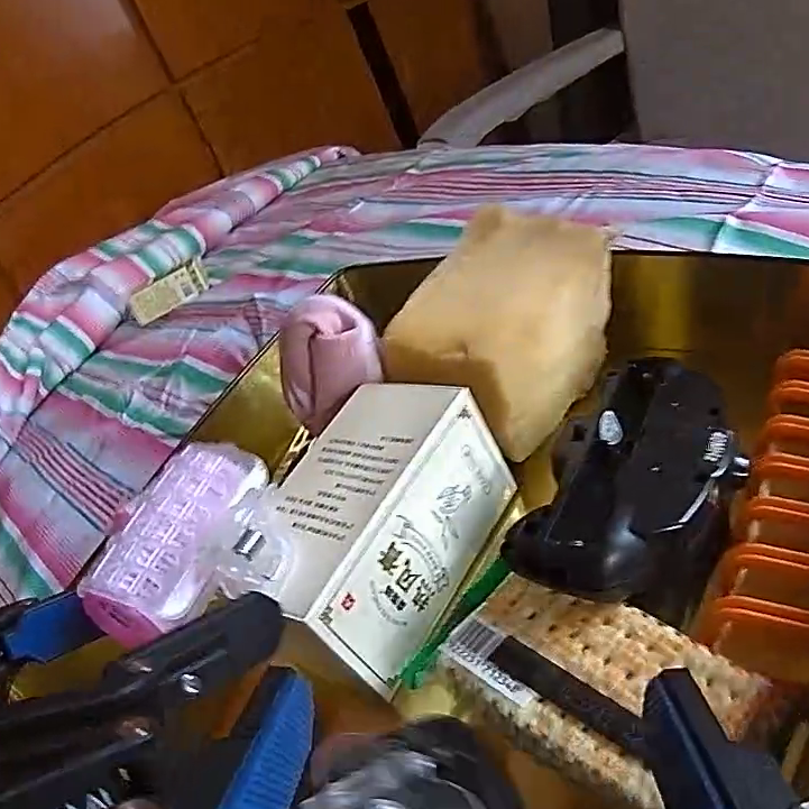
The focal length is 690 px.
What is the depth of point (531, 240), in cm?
24.5
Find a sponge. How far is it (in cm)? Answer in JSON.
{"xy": [511, 319], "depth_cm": 23.0}
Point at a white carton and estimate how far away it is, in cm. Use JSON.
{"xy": [393, 502], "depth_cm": 20.3}
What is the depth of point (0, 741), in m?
0.110
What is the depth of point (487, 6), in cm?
123.5
